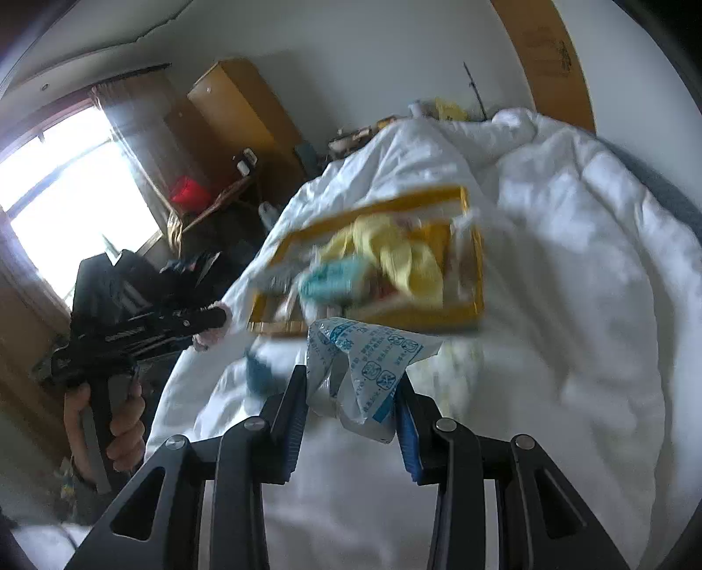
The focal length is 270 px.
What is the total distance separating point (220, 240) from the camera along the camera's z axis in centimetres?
215.3

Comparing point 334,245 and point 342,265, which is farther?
point 334,245

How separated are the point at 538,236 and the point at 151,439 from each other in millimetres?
746

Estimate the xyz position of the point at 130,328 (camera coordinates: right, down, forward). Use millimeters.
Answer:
(-159, 19, 149)

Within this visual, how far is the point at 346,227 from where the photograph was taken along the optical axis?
0.401m

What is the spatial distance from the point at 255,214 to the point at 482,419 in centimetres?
222.7

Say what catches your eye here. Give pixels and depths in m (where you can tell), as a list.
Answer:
- yellow cloth [404,254]: 0.240 m
- window [66,189]

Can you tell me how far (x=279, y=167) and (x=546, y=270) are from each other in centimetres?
235.1

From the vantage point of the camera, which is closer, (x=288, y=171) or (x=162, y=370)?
(x=162, y=370)

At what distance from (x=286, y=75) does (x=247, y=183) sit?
1257mm

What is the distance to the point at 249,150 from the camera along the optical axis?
72.30 inches

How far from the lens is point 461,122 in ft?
2.003

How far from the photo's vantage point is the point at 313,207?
749 millimetres

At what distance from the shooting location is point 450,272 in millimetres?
230

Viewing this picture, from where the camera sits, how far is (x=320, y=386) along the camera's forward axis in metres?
0.110

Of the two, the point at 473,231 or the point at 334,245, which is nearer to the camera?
the point at 473,231

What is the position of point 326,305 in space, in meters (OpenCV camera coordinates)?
(-0.022, 0.004, 0.285)

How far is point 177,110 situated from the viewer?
167.7cm
